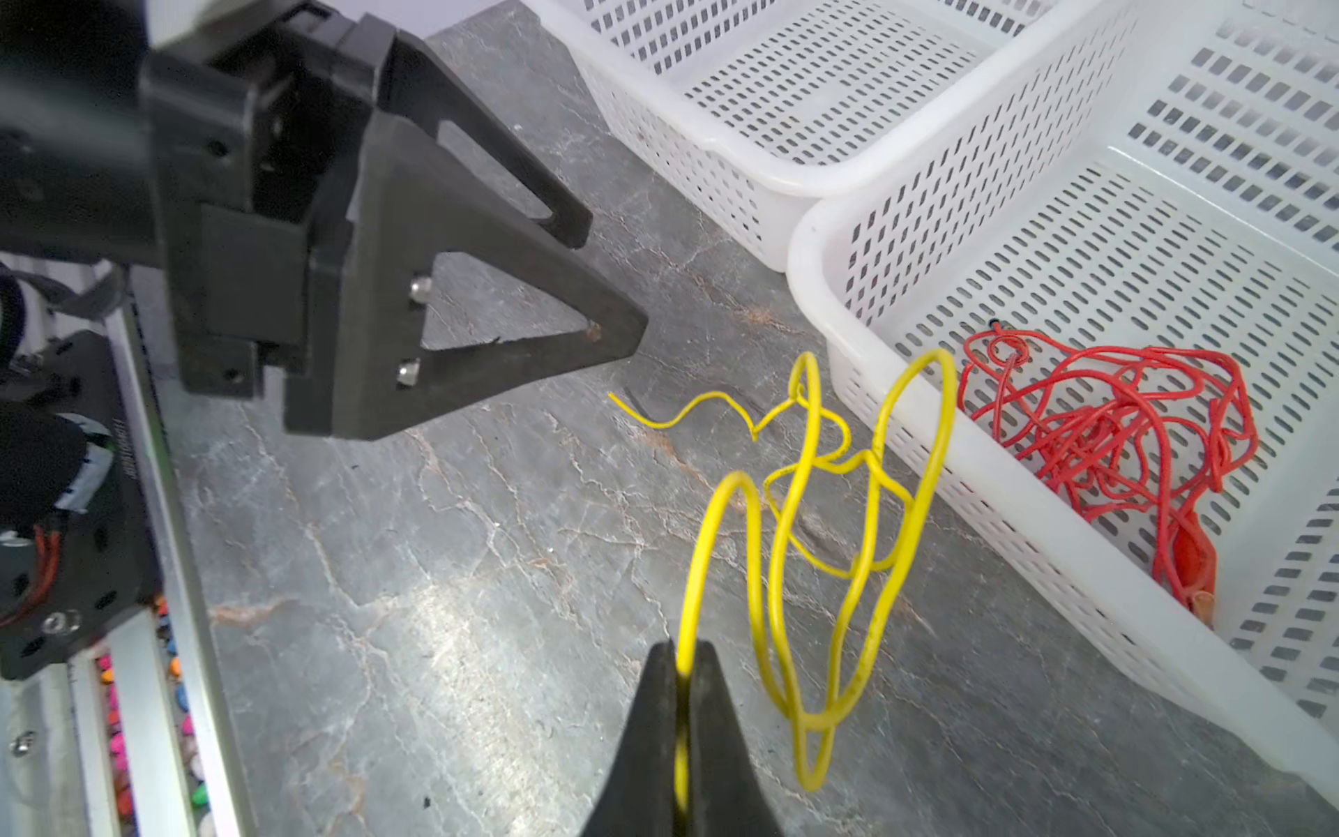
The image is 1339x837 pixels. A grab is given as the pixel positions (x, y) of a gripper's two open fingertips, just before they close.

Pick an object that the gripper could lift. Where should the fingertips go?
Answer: [[759, 481], [824, 508]]

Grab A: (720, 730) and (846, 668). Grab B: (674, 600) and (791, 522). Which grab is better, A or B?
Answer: A

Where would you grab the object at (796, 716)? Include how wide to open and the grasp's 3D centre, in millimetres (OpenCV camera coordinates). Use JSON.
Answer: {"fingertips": [[738, 709], [824, 657]], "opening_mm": 38, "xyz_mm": [41, 101, 180]}

